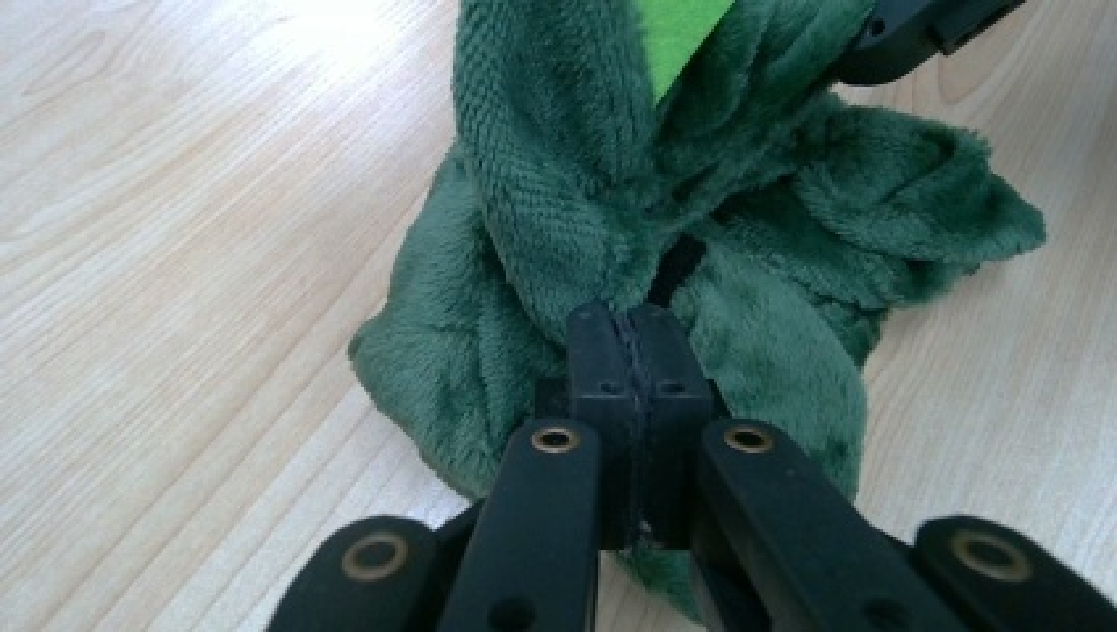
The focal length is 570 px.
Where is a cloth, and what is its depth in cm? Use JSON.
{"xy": [844, 204], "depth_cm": 14.9}
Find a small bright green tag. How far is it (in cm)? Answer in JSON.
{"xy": [673, 46], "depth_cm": 10.6}
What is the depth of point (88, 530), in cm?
14.4
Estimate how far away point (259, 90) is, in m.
0.203
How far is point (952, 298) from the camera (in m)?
0.167
